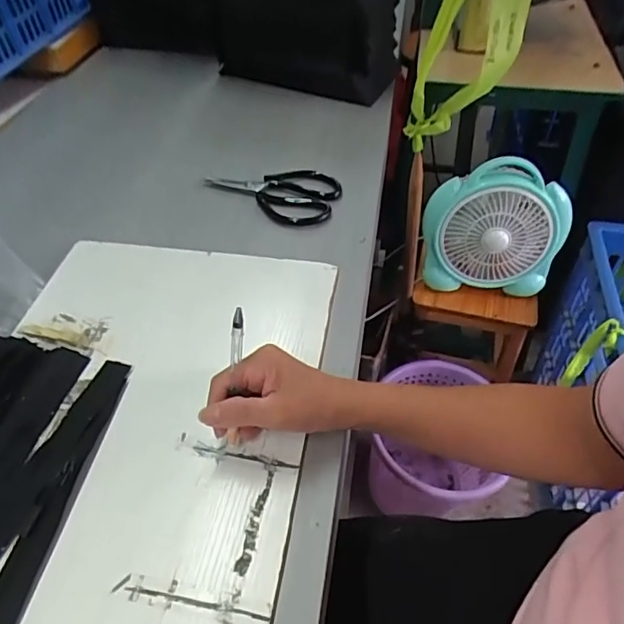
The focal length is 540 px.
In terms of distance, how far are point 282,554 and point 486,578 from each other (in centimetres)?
28.1

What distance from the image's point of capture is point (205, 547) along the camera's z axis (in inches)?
15.82

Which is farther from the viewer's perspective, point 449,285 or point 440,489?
point 449,285

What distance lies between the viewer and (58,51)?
0.95 m

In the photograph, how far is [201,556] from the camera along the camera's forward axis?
1.305 feet

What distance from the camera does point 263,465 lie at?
0.45 metres

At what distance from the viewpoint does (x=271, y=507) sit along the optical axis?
1.383 ft

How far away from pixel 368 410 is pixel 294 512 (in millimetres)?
99

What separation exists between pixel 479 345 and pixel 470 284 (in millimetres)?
386

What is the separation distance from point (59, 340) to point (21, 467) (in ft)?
0.45

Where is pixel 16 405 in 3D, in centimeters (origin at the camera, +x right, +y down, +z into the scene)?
(-26.0, 8.2, 47.2)

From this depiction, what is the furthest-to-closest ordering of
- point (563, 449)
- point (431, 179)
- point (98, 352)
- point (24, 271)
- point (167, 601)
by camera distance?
point (431, 179), point (24, 271), point (98, 352), point (563, 449), point (167, 601)

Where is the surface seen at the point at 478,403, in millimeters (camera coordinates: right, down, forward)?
(140, 77, 453)

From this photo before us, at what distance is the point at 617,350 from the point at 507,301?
0.20 metres

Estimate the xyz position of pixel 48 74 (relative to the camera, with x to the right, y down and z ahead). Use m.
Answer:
(-0.455, -0.410, 0.927)

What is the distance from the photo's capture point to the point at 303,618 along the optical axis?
38.0 cm

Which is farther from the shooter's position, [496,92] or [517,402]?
[496,92]

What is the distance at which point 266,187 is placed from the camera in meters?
0.71

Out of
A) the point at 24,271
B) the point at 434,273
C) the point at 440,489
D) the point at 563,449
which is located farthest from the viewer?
the point at 434,273

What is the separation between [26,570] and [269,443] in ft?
0.66

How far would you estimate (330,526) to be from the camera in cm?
42.4

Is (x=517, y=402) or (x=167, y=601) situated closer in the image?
(x=167, y=601)

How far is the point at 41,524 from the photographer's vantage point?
411 mm
